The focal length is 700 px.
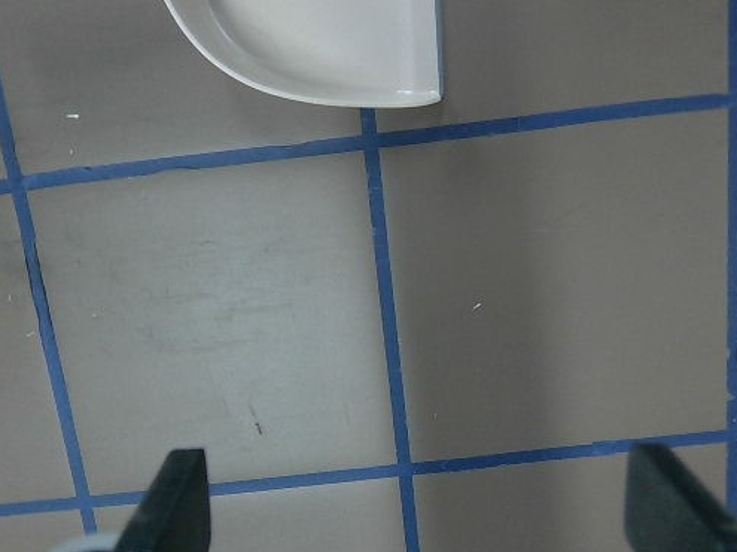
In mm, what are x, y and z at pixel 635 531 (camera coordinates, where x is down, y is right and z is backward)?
(51, 53, -138)

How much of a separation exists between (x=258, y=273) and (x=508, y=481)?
0.782 ft

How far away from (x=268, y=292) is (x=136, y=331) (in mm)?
98

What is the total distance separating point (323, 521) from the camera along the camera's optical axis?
518mm

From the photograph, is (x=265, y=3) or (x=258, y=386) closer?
(x=265, y=3)

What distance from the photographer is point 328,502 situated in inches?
20.28

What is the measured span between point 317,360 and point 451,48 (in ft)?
0.752

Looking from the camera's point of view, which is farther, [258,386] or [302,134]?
[258,386]

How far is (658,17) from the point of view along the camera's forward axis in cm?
44.5

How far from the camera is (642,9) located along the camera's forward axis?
444 millimetres

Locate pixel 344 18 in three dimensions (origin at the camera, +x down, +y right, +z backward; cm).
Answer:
(-16.2, -1.5, -43.9)

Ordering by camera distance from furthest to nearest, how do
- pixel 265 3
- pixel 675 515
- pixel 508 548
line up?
pixel 508 548, pixel 265 3, pixel 675 515

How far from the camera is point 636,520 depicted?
0.452 ft

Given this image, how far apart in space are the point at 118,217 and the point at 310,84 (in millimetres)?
159

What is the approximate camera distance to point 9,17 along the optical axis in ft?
1.456

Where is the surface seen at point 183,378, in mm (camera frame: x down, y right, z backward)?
(73, -131, -495)

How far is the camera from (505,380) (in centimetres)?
49.6

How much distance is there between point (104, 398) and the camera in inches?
19.59

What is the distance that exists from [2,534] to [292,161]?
35.8cm

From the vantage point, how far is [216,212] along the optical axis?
0.470 m

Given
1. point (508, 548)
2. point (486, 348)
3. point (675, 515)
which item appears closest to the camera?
point (675, 515)

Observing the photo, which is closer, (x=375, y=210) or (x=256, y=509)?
(x=375, y=210)

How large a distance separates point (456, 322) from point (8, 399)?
0.325m
